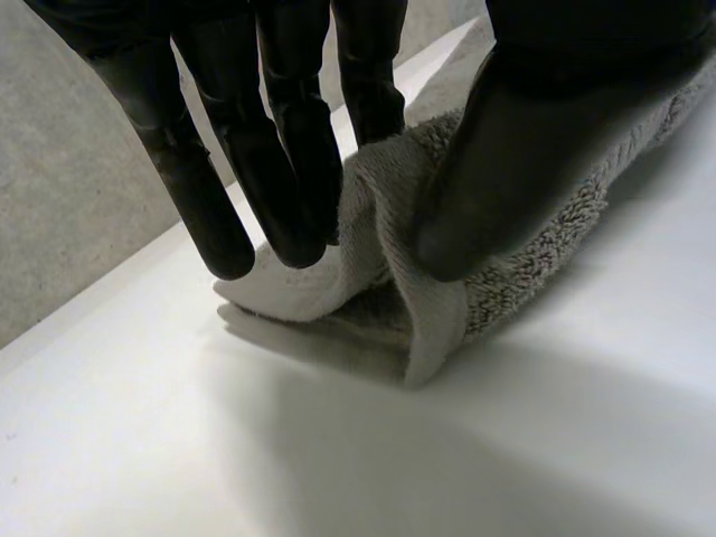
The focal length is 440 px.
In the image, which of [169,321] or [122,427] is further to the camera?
[169,321]

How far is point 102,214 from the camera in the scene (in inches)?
22.00

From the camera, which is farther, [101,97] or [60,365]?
[101,97]

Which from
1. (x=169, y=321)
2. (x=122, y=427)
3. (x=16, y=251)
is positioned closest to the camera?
(x=122, y=427)

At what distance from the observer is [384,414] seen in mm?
175

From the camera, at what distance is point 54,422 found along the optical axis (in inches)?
10.73

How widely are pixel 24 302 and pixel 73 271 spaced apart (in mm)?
62

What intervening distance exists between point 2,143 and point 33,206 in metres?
0.073

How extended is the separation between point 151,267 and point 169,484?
0.334m

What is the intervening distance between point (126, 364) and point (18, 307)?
1.104 feet

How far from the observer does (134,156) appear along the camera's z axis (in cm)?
57.5

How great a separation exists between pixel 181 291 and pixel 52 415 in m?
0.122

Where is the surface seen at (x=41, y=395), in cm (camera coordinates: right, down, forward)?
(-23.0, 9.0, 31.6)

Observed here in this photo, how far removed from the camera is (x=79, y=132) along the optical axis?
53.6 centimetres

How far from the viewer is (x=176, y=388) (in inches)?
9.57

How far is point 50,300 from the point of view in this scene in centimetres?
53.6

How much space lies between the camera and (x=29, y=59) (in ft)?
1.642

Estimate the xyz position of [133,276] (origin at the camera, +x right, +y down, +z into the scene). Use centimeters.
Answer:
(-24.7, 0.5, 47.9)

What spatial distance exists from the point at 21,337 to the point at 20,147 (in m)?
0.221

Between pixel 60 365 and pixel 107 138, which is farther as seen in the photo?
pixel 107 138

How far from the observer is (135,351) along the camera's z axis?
30.1 centimetres

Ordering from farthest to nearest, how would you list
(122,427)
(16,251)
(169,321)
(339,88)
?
1. (339,88)
2. (16,251)
3. (169,321)
4. (122,427)

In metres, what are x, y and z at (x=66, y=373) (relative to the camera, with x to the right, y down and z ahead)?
(-0.222, 0.077, 0.330)
